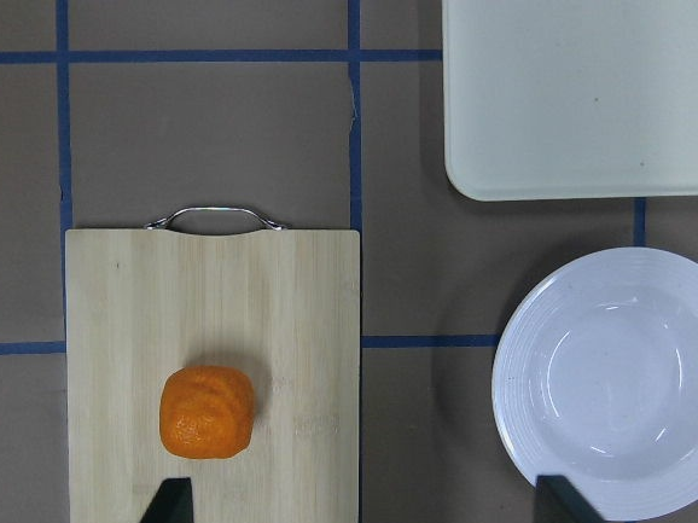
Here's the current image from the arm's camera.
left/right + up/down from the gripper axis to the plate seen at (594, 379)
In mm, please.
Right 222 mm, down 52 mm.

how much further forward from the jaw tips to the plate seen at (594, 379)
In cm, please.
About 31.2 cm.

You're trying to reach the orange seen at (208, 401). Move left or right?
Left.

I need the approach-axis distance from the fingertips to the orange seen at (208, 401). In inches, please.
About 9.4 in.

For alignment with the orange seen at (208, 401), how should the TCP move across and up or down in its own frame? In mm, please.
Left 91 mm, down 49 mm.

